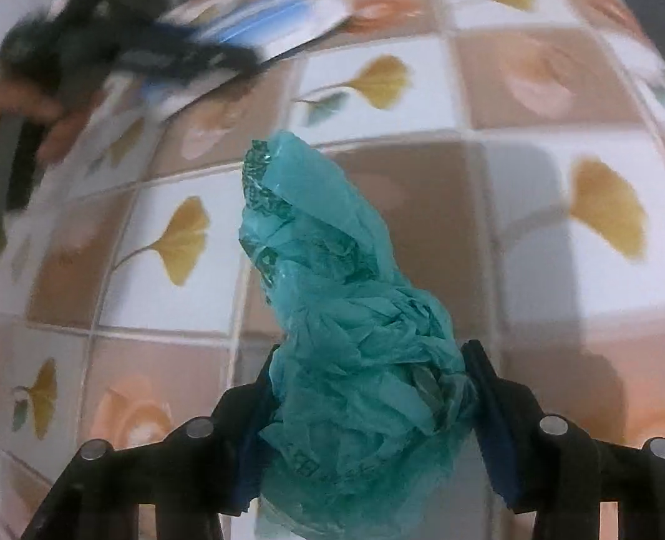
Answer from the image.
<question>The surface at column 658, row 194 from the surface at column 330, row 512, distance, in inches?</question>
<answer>7.4</answer>
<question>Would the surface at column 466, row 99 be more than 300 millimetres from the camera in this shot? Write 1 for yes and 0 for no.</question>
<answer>0</answer>
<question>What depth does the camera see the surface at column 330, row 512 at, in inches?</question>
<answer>3.4</answer>
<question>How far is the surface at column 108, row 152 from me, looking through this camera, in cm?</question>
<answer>27.7</answer>
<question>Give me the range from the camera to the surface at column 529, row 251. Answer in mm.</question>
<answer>141</answer>
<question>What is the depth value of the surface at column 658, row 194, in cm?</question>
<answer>13.0</answer>
